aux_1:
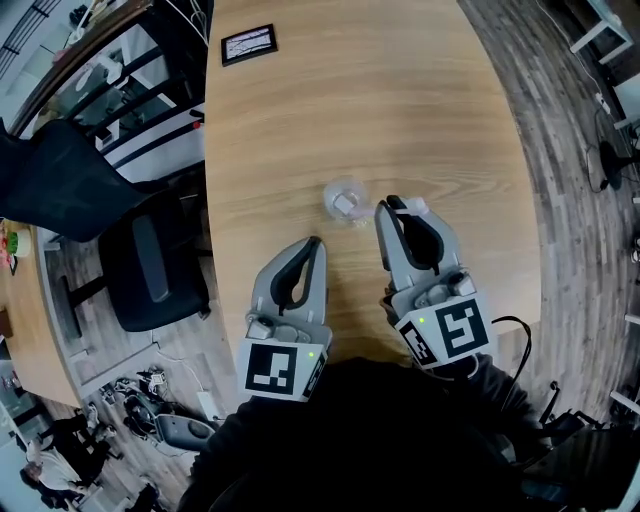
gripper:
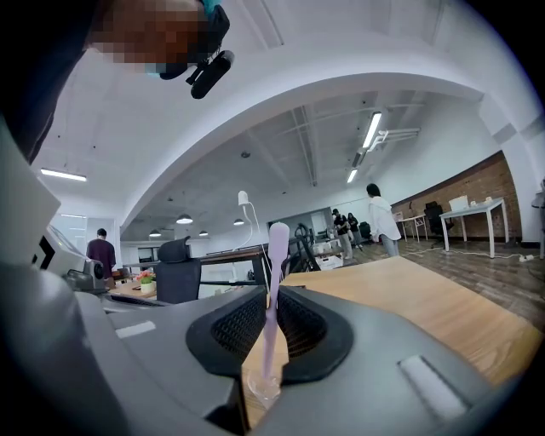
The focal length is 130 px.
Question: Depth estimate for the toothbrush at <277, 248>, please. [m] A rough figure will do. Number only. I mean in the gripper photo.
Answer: 0.1

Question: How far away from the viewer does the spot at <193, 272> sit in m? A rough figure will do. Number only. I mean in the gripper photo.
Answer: 0.7

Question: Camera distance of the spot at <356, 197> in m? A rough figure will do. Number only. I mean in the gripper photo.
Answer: 4.4

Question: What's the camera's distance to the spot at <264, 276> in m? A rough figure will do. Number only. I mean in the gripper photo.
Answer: 0.8

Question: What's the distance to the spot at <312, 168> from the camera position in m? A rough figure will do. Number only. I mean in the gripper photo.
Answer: 4.1

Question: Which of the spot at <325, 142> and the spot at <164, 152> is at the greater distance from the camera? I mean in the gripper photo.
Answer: spot at <325, 142>

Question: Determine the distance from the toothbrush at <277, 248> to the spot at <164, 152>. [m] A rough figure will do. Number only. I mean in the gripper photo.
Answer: 2.3

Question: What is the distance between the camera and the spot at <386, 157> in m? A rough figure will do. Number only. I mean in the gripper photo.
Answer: 3.2

